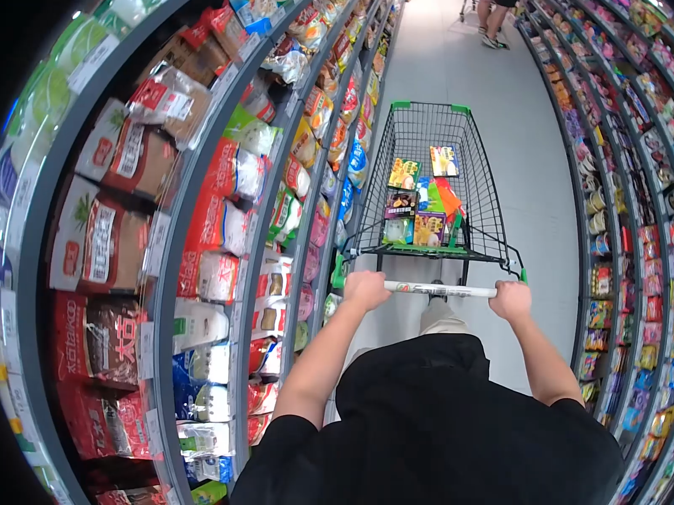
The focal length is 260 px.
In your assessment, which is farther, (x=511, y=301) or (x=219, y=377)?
(x=219, y=377)

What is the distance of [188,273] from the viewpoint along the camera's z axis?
540 millimetres

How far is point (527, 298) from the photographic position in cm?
48.9

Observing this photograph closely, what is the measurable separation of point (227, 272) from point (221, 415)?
0.371 m

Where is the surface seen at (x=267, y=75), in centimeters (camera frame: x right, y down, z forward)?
(-26.6, -61.2, 72.0)

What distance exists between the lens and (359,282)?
1.971 ft

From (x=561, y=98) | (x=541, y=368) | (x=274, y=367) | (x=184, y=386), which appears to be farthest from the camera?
(x=561, y=98)

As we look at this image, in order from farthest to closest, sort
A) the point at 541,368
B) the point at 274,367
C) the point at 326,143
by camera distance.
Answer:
the point at 326,143 > the point at 274,367 > the point at 541,368

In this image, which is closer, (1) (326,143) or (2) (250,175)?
(2) (250,175)

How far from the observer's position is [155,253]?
35.1 cm

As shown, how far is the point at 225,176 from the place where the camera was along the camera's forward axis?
56.9 cm

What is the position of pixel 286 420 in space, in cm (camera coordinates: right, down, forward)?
(-8.9, 25.9, 33.7)

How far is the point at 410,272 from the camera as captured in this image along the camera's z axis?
4.911 ft

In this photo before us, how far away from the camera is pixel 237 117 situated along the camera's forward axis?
24.82 inches

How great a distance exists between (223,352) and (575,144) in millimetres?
2459

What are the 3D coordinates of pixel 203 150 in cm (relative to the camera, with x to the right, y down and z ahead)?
(-25.7, -19.2, 41.4)

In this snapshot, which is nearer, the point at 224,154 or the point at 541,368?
the point at 541,368

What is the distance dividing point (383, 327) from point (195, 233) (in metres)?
1.282

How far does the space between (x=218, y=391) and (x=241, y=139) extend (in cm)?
66.5

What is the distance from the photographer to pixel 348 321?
1.753 ft

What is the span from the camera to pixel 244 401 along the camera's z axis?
0.592 meters

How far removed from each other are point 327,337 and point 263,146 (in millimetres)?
550

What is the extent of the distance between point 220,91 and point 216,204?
25.2 centimetres
